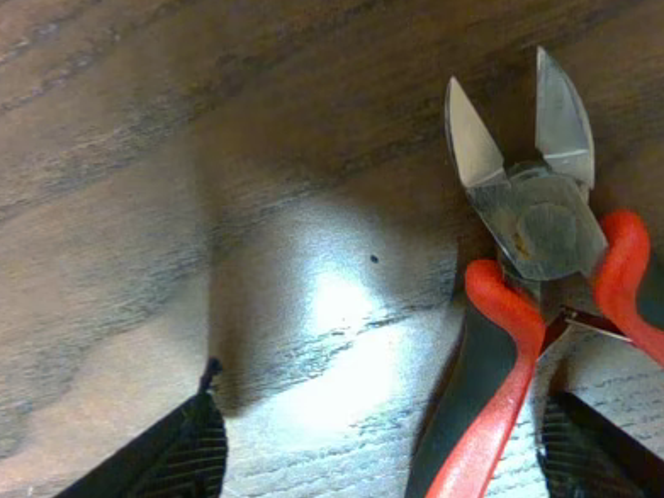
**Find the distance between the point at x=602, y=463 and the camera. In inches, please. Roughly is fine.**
3 in.

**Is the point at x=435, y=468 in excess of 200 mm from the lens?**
No

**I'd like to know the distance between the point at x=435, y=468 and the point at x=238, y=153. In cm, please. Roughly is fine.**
Estimated: 6 cm.

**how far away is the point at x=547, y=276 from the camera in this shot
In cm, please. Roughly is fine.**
The point at x=547, y=276 sits about 7 cm away.

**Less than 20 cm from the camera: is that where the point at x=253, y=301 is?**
Yes

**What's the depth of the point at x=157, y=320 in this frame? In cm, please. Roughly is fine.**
Maybe 10 cm.

